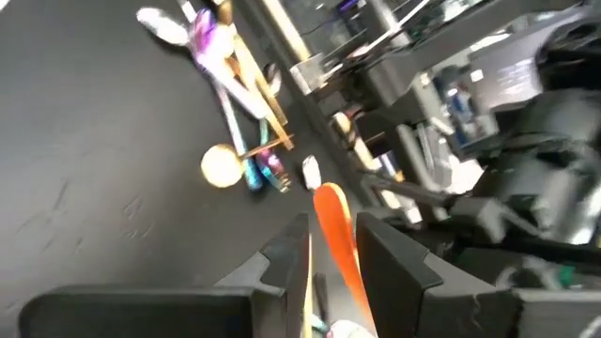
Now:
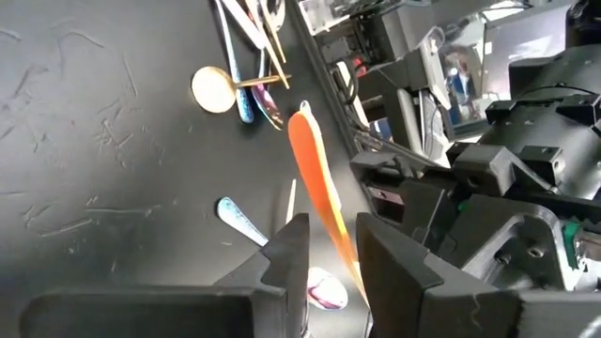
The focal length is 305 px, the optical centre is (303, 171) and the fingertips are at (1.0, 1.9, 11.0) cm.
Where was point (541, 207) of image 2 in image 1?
[532, 257]
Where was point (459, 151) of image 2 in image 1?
[451, 204]
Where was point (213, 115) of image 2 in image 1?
[224, 189]
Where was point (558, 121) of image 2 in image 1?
[537, 167]
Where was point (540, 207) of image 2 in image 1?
[531, 257]
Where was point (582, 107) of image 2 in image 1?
[554, 153]
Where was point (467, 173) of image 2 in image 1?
[461, 226]
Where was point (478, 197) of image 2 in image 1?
[473, 251]
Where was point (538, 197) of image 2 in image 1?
[530, 244]
